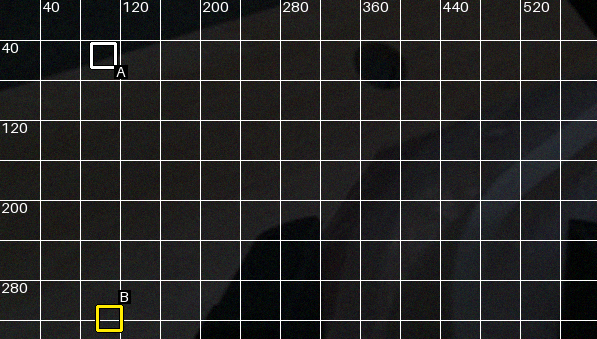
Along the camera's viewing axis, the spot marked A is 1206 mm out.
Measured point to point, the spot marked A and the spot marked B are 887 mm apart.
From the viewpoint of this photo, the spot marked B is 401 mm away.
